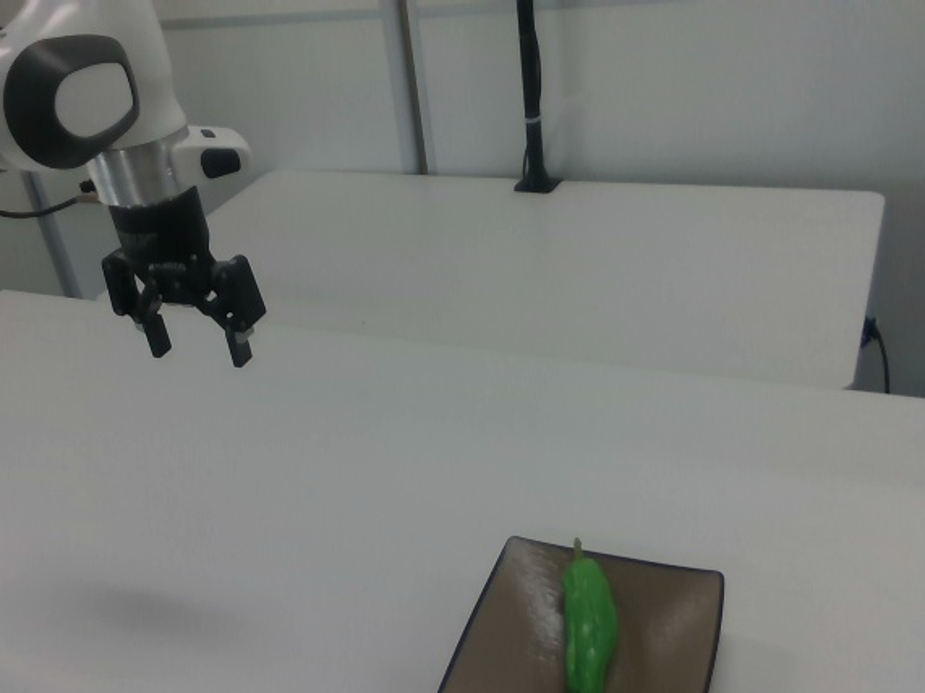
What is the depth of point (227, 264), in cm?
83.5
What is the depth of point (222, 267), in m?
0.831
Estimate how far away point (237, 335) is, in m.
0.877
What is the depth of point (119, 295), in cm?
90.3
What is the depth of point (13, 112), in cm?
66.5
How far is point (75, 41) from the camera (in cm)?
69.3
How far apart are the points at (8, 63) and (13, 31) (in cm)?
4.0
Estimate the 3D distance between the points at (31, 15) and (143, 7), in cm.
8.6
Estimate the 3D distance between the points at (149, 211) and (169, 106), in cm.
8.7
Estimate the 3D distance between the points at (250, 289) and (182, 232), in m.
0.075
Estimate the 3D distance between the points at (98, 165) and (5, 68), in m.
0.128
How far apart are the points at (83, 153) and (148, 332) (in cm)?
24.2
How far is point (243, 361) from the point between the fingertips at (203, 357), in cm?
4.9
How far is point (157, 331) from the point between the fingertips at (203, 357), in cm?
5.0
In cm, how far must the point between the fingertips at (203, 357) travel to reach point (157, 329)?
5.1
